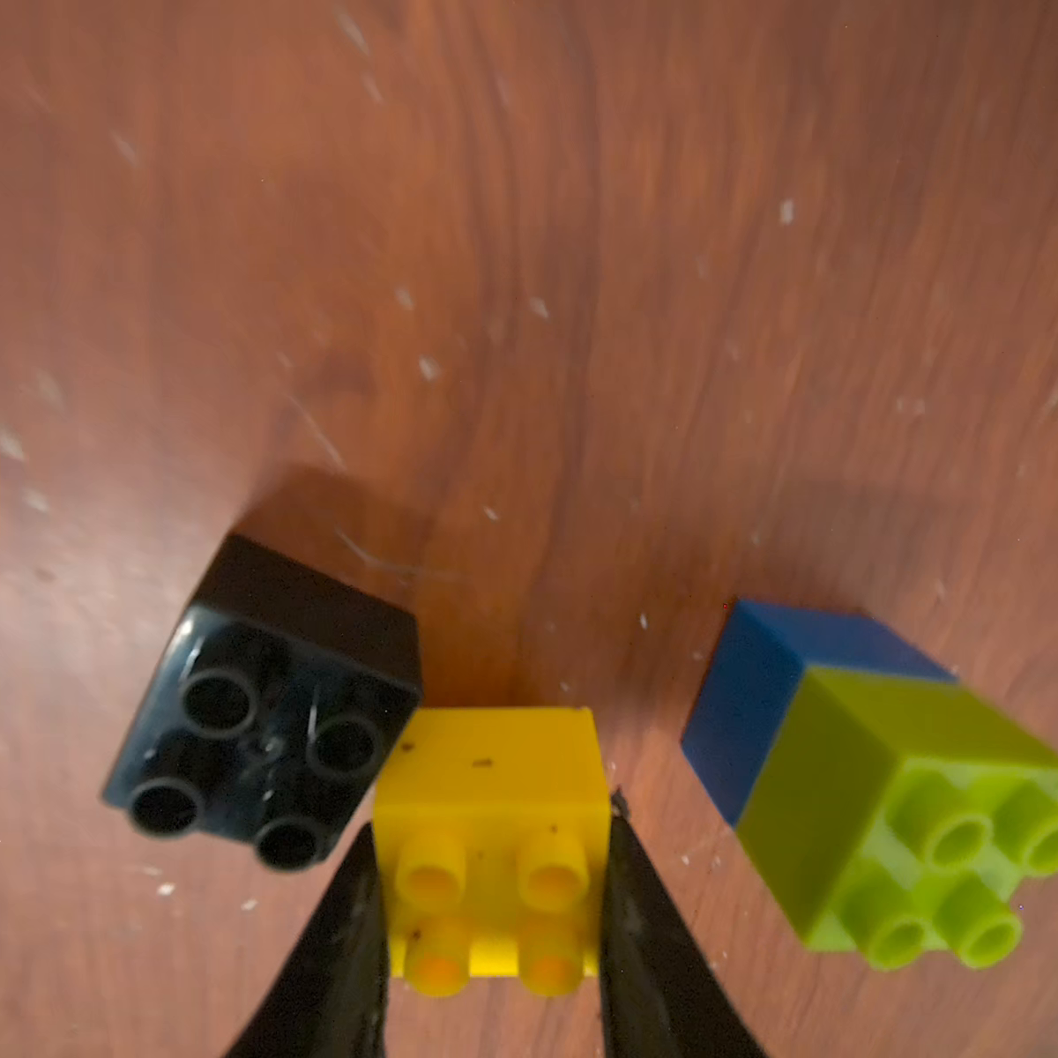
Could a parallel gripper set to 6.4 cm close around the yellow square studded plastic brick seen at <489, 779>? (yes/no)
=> yes
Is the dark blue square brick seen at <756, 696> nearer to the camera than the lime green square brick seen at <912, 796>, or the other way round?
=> the lime green square brick
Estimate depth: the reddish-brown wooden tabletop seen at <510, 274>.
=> 8.1 cm
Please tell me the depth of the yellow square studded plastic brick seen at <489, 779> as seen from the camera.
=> 8.1 cm
